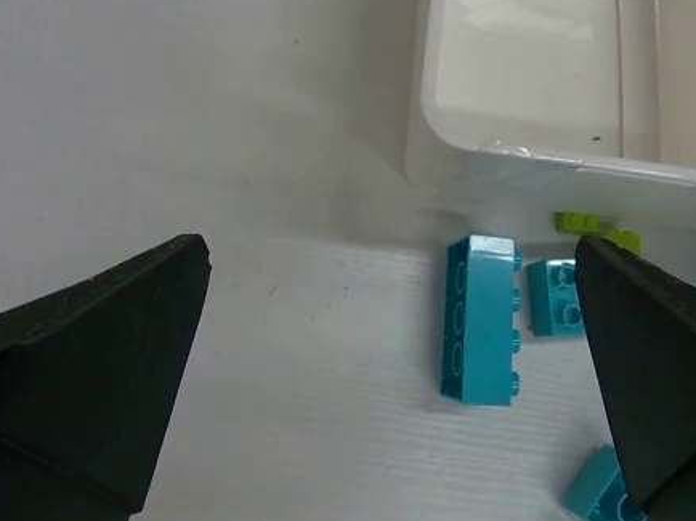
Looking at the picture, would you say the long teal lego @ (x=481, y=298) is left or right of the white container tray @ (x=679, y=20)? left
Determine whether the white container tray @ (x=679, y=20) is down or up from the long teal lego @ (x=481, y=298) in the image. up
